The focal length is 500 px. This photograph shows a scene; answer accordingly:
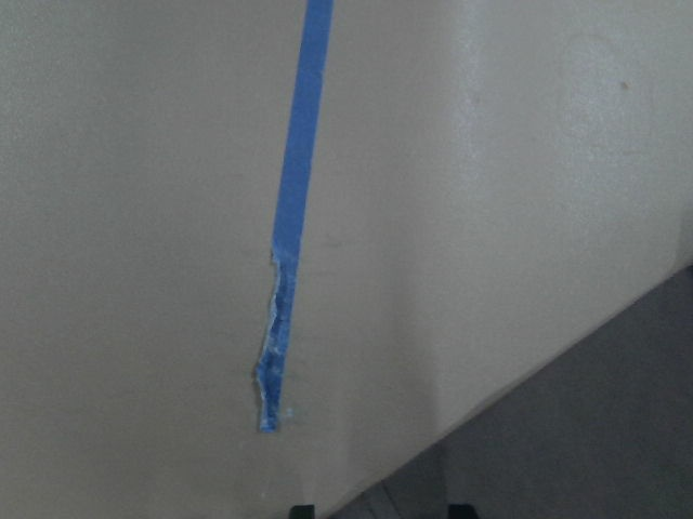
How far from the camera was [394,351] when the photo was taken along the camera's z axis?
17.1 centimetres

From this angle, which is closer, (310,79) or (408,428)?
(408,428)

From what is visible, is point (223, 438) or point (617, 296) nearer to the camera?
point (223, 438)

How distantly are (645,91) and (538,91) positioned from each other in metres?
0.044

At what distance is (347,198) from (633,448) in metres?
0.131

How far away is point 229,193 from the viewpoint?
0.176 m

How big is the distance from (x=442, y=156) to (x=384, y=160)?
21mm

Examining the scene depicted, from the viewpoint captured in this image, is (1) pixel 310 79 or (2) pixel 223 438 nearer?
(2) pixel 223 438

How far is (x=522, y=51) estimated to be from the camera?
0.196 meters

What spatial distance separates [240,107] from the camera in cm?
18.3

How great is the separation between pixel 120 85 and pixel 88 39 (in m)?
0.022

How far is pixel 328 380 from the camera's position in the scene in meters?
0.167

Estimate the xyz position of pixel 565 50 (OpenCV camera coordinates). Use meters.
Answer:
(0.086, -0.084, 0.198)

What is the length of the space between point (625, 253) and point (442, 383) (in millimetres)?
84

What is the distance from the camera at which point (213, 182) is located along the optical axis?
0.579ft

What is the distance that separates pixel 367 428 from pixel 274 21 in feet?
0.499

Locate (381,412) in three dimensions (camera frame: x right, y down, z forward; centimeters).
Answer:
(1.1, 5.0, 16.7)

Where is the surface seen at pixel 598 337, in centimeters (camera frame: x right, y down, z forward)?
(8.9, 2.7, 17.7)

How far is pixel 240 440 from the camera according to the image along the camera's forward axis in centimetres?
16.1

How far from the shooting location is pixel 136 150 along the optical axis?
0.176 meters

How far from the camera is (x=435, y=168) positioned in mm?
184
